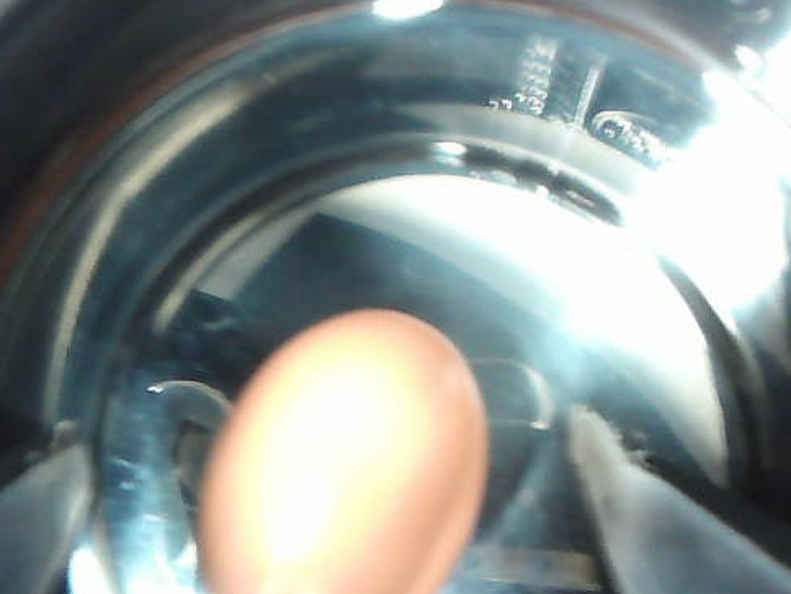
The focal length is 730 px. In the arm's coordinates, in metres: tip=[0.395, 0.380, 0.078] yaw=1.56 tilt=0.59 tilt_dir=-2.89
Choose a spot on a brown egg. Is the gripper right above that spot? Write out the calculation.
Brown egg: at (345, 483)
Going straight down, the gripper lands at: (337, 444)
Error right in the image ≈ 0.007 m
Error up in the image ≈ -0.005 m
Image right, in the arm's axes = (cos(yaw), sin(yaw)) = (cos(1.56), sin(1.56)) = (0.011, 1.000)
Image up, in the arm's axes = (-sin(yaw), cos(yaw)) = (-1.000, 0.011)
Move = error right × image right + error up × image up = 0.007 × (0.011, 1.000) + (-0.005) × (-1.000, 0.011) = (0.005, 0.007) m
Goal = tip + move = (0.395, 0.380) + (0.005, 0.007) = (0.400, 0.387) m
Length of the move = √(0.005² + 0.007²) = 0.009 m
Lined up (within 0.02 m)? 0.009 < 0.02, so yes
